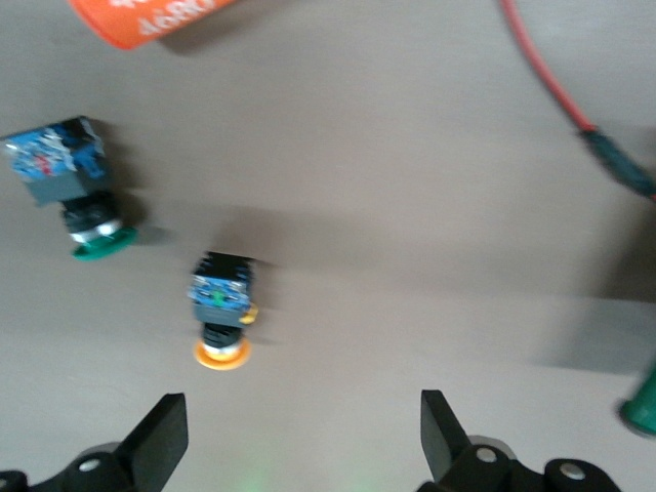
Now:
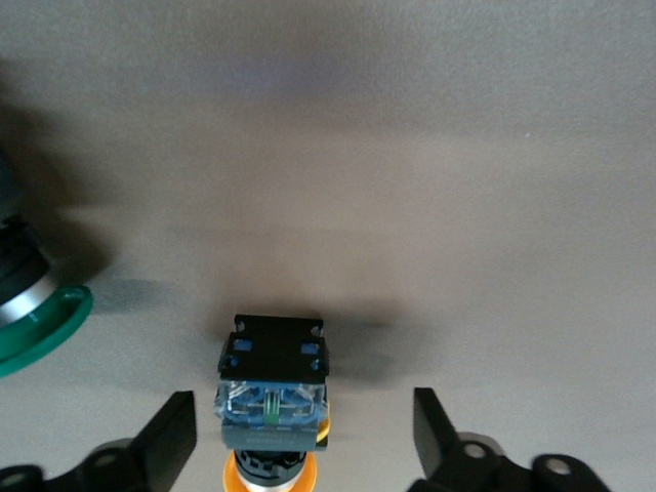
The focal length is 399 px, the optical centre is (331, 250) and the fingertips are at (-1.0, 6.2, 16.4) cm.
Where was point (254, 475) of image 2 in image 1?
[209, 339]
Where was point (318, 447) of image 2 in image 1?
[244, 326]
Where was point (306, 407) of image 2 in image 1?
[235, 297]
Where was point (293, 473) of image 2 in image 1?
[231, 340]
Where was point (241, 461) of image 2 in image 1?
[203, 333]
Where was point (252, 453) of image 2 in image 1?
[208, 325]
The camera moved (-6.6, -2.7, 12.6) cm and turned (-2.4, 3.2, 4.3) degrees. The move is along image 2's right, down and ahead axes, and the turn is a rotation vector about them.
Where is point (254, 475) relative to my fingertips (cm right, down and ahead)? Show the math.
Same point in image 1: (209, 339)
Lens distortion: small
Without the rotation = (209, 339) rotated by (2.4, -3.2, -4.3) degrees = (192, 333)
Disparity in y = 333 - 475 = -142 px
Pixels from centre = 333 - 250 = 83 px
Depth = (focal length * move down - pixels from centre * move ahead) / disparity = (399 * (-2.7) - 83 * 12.6) / (-142) = (-1077.3 - 1045.8) / (-142) = -2123.1 / (-142) = 15.0 cm
Right of the camera = (x - centre x) * depth / focal length = (254 - 331) * 15.0 / 399 = -2.9 cm
Down from the camera = (y - centre y) * depth / focal length = (475 - 250) * 15.0 / 399 = 8.5 cm
Offset = (right, down, depth) - fingertips = (-2.9, 8.5, 15.0) - (-1.0, 6.2, 16.4) = (-1.9, 2.3, -1.4) cm
Would closing now pinch that exact spot? no
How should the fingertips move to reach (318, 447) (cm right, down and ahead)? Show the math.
Same point in image 1: (244, 326)
Lens distortion: small
Without the rotation = (244, 326) rotated by (2.4, -3.2, -4.3) degrees = (226, 317)
Disparity in y = 317 - 447 = -130 px
Pixels from centre = 317 - 250 = 67 px
Depth = (focal length * move down - pixels from centre * move ahead) / disparity = (399 * (-2.7) - 67 * 12.6) / (-130) = (-1077.3 - 844.2) / (-130) = -1921.5 / (-130) = 14.8 cm
Right of the camera = (x - centre x) * depth / focal length = (318 - 331) * 14.8 / 399 = -0.5 cm
Down from the camera = (y - centre y) * depth / focal length = (447 - 250) * 14.8 / 399 = 7.3 cm
Offset = (right, down, depth) - fingertips = (-0.5, 7.3, 14.8) - (-1.0, 6.2, 16.4) = (0.5, 1.1, -1.6) cm
Would closing now pinch that exact spot? maybe
